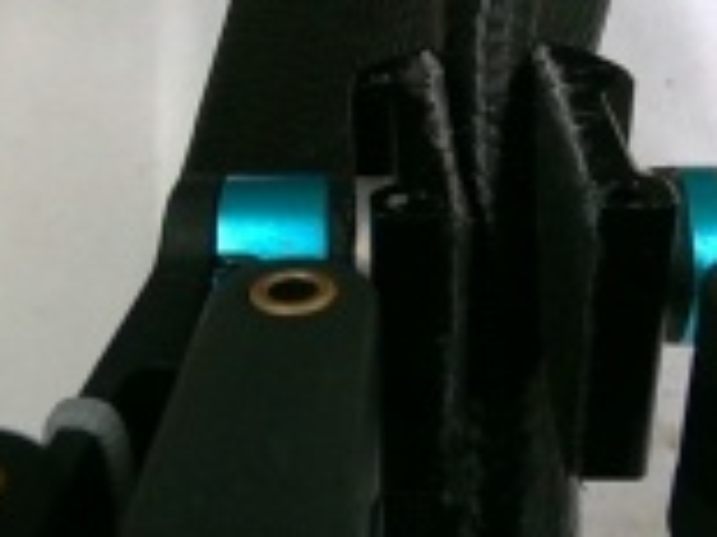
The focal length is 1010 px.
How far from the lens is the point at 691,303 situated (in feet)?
0.292

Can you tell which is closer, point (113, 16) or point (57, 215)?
point (57, 215)

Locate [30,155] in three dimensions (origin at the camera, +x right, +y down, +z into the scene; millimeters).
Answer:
(-95, -33, 296)

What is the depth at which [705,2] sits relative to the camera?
32.3 centimetres

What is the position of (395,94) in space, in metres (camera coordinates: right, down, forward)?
(0.004, -0.018, 0.104)

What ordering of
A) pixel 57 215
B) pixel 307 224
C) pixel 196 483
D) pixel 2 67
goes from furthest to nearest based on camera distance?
1. pixel 2 67
2. pixel 57 215
3. pixel 307 224
4. pixel 196 483

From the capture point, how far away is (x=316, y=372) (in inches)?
2.71

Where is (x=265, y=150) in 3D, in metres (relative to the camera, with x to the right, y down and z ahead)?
(-0.013, -0.017, 0.145)

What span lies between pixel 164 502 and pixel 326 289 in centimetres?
2.4

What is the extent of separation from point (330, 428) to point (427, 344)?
3.0 cm

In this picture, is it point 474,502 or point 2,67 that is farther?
point 2,67

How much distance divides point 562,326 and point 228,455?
46mm

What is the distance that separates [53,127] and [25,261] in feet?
0.150

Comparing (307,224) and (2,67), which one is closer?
(307,224)

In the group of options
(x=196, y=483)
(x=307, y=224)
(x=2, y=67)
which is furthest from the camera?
(x=2, y=67)

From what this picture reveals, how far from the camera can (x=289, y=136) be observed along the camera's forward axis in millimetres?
143

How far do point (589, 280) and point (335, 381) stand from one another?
3.0cm

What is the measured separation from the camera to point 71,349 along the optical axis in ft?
0.869

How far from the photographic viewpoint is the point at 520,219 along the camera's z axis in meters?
0.112

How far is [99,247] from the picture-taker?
0.918 feet

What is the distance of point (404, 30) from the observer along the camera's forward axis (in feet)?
0.432

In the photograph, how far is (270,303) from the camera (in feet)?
0.253
